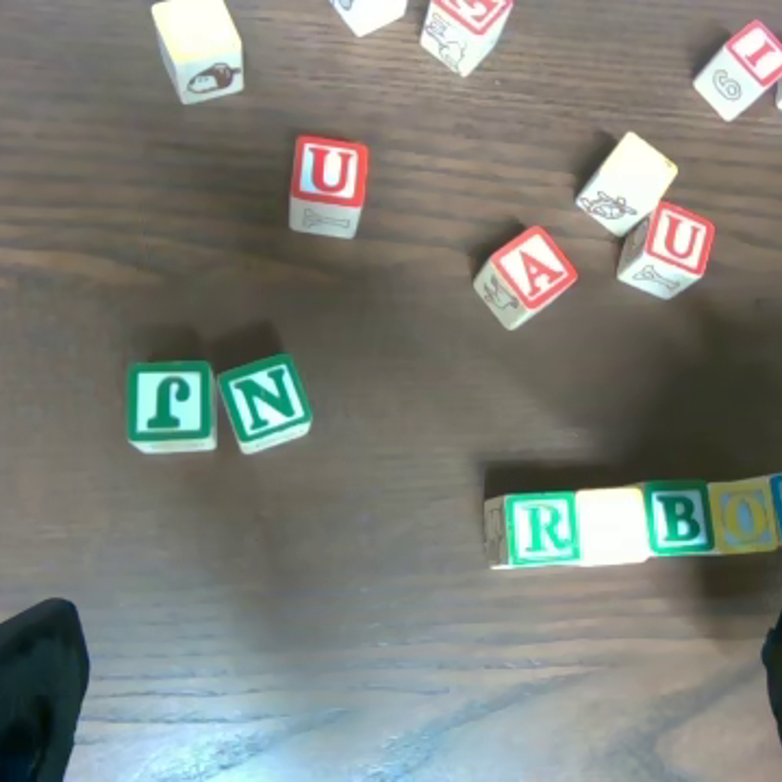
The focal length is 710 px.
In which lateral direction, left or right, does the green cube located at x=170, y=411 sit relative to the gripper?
Left

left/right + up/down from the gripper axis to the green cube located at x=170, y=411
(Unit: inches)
Left: 3.6 in and down: 1.9 in

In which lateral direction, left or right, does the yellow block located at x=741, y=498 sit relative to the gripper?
Right

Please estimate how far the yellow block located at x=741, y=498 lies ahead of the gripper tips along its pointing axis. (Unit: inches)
6.9 in

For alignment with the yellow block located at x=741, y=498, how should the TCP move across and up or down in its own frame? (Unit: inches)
Right: 5.3 in and down: 3.9 in

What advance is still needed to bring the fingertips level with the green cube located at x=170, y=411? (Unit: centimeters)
16.0 cm

